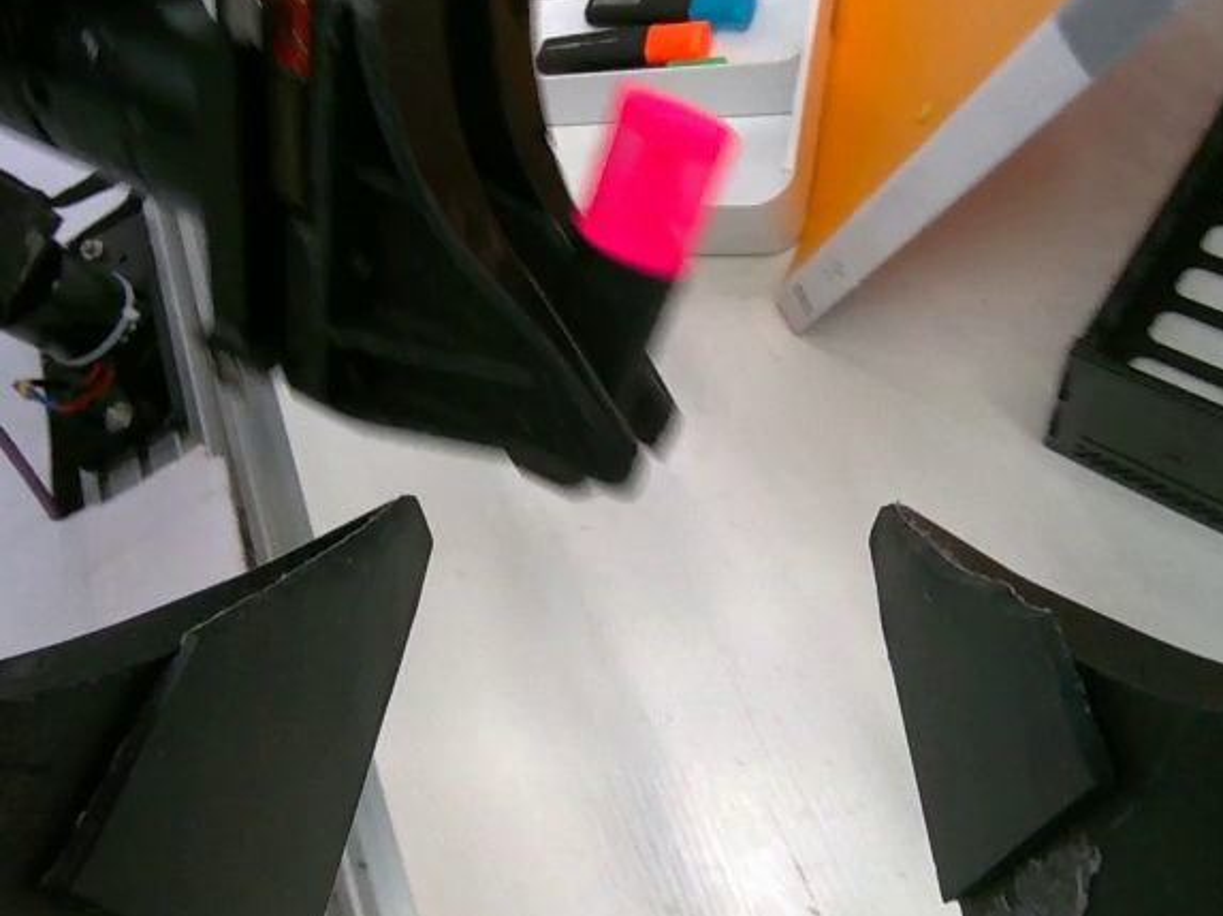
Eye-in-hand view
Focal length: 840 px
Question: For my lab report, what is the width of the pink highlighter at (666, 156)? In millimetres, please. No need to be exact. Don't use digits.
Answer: twenty-five millimetres

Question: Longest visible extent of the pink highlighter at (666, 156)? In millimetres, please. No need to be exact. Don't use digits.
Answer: fifty-five millimetres

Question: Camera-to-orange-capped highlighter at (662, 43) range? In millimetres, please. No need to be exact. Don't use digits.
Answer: four hundred sixty-six millimetres

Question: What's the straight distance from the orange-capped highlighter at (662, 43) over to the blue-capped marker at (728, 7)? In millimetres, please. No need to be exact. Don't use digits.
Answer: forty-two millimetres

